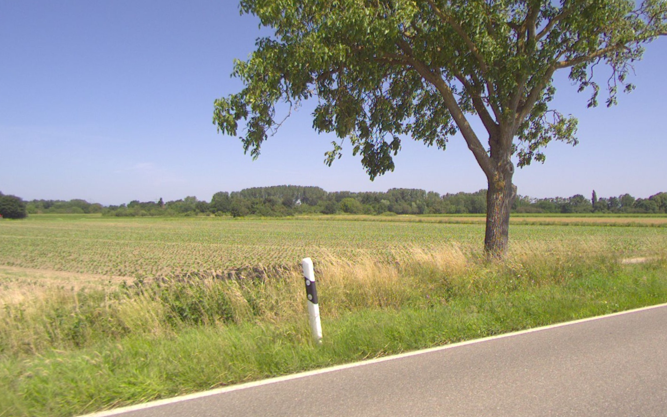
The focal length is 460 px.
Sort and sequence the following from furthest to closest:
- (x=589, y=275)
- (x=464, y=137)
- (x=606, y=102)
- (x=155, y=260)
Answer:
(x=155, y=260), (x=606, y=102), (x=464, y=137), (x=589, y=275)

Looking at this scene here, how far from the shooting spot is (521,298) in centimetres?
764

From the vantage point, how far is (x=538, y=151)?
16.0m

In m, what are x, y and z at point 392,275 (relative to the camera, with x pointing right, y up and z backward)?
(0.97, -1.05, -7.56)

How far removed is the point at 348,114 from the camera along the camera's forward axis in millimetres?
10265

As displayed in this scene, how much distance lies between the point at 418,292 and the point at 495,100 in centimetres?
530

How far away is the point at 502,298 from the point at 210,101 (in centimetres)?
633

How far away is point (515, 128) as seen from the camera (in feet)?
43.6

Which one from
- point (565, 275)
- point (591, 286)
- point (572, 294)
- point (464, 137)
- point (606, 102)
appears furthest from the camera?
point (606, 102)

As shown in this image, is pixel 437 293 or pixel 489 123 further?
pixel 489 123

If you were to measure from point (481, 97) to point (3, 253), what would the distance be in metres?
28.6

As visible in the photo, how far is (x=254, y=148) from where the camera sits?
8.53 metres

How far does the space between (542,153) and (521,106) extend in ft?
17.5

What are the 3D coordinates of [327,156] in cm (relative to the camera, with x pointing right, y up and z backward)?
(-11, 103, -936)

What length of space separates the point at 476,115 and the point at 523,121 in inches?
107

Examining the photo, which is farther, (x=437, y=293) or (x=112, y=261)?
(x=112, y=261)

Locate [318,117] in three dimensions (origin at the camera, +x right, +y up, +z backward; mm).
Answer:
(-396, 2325, -12199)

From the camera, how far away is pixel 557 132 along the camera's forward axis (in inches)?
613

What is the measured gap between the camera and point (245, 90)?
810cm

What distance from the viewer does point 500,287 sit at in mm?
8909

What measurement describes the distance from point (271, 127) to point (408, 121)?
29.6 feet

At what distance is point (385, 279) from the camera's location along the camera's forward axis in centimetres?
750
